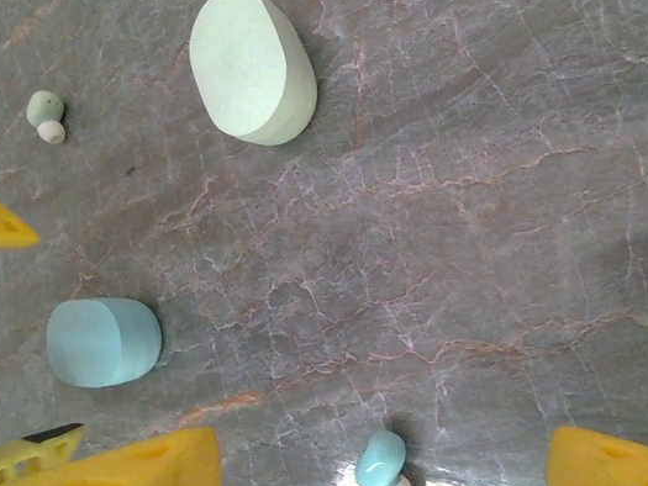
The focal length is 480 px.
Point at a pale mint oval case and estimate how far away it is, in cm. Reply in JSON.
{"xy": [252, 63], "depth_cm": 17.0}
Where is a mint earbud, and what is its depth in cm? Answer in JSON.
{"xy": [42, 110], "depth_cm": 25.8}
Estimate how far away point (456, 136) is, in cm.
16.0
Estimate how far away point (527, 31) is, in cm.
14.9
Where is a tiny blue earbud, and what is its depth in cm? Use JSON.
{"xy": [382, 465], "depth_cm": 15.9}
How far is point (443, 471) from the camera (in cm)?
16.2
